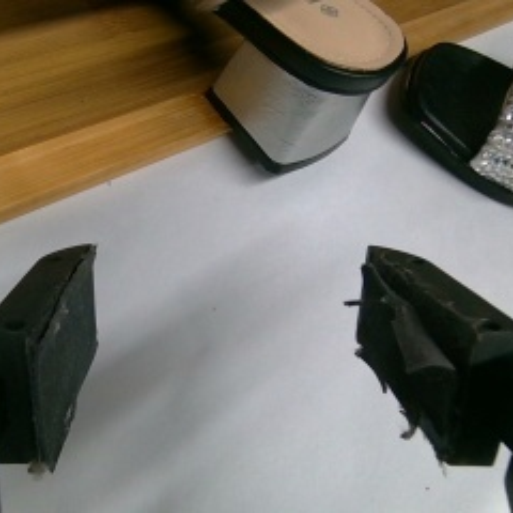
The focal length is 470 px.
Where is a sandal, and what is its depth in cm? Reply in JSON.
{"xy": [323, 48], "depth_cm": 15.5}
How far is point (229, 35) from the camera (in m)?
0.231
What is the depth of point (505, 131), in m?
0.214
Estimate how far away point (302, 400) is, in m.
0.168
